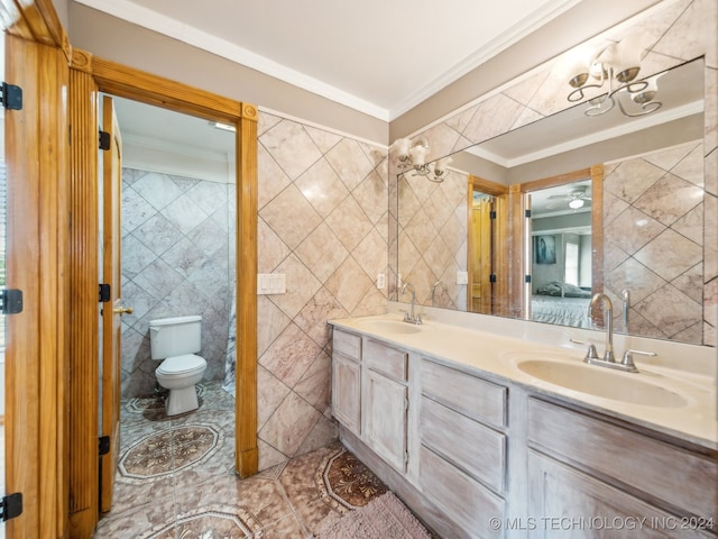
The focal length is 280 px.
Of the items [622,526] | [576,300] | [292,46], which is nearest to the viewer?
[622,526]

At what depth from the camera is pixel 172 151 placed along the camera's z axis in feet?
9.54

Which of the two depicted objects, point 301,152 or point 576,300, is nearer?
point 576,300

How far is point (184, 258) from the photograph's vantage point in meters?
2.99

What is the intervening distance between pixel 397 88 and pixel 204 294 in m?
2.75

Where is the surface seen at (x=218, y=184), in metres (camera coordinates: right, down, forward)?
(-1.59, -0.96, 3.19)

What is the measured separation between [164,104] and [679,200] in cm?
241

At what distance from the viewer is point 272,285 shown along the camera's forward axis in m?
1.76

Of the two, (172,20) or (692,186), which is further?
(172,20)

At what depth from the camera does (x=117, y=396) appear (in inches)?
66.9

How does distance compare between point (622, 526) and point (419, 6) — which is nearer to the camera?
point (622, 526)

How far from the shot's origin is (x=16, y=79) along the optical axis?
104cm

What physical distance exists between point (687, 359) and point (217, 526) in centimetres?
211

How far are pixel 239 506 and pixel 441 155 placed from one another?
241 centimetres

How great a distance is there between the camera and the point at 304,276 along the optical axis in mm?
1884

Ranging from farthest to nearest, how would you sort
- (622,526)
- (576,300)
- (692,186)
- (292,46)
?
(292,46), (576,300), (692,186), (622,526)

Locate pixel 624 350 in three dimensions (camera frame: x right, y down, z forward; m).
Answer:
(1.10, 0.34, 1.16)

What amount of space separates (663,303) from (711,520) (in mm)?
742

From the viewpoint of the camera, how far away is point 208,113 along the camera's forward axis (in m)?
1.61

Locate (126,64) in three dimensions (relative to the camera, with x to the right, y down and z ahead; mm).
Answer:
(-1144, -1006, 1383)

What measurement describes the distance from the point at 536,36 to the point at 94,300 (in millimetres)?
2506

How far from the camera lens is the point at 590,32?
1.25 m

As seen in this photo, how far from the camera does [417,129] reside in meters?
2.08
